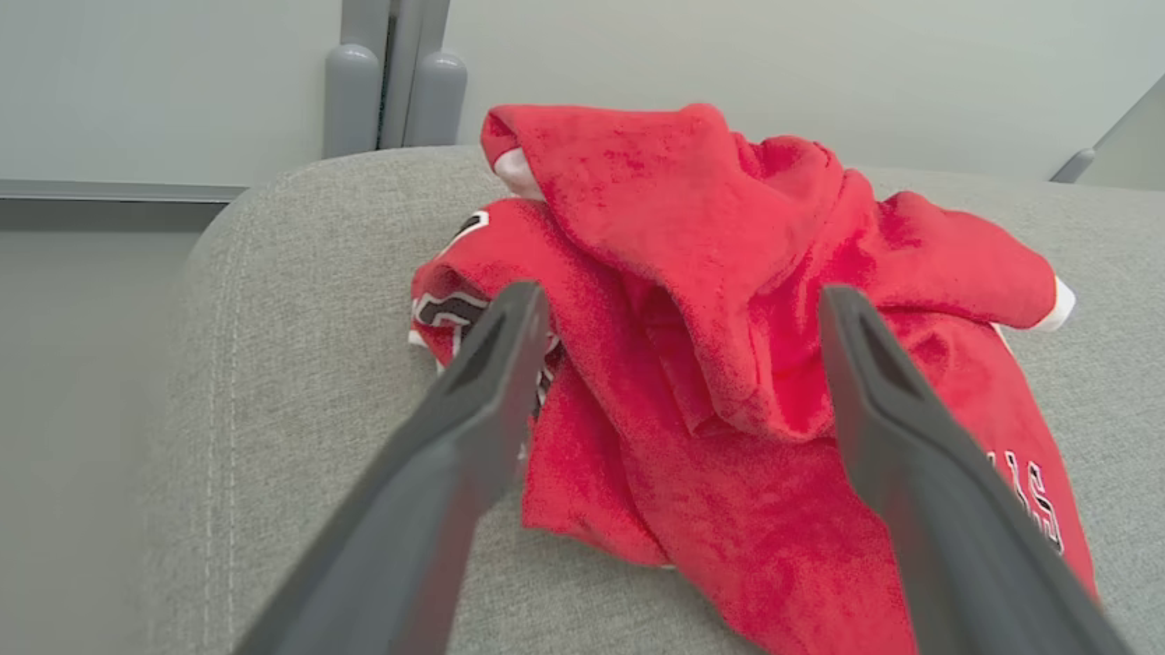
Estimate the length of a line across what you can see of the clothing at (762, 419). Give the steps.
True size ~ 12.6 cm
Edge pixels: (689, 579), (870, 184)
Apparent size = sqrt((870 - 689)**2 + (579 - 184)**2) = 434 px
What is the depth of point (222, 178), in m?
0.591
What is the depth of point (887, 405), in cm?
8.3
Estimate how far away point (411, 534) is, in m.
0.068
